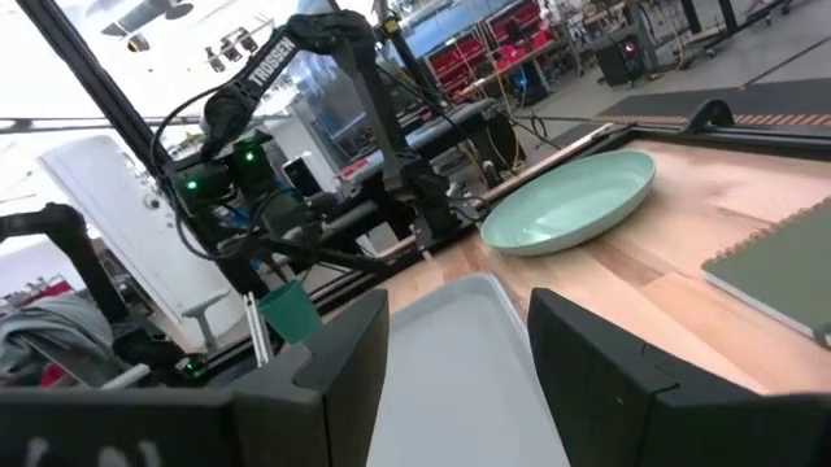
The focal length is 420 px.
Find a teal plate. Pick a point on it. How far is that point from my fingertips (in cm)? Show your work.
Where the fingertips would meet: at (460, 305), depth ≈ 10.9 cm
Teal plate: at (584, 196), depth ≈ 64.0 cm
Forward = object depth − fingertip depth = 64.0 − 10.9 = 53.1 cm
Right of the fingertips ≈ 24.4 cm
Down from the fingertips ≈ -7.8 cm
Straight-line distance = √(forward² + right² + down²) = √(53.1² + 24.4² + (-7.8)²) = 59.0 cm
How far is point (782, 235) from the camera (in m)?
0.340
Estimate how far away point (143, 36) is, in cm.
384.5
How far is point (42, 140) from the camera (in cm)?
347.4
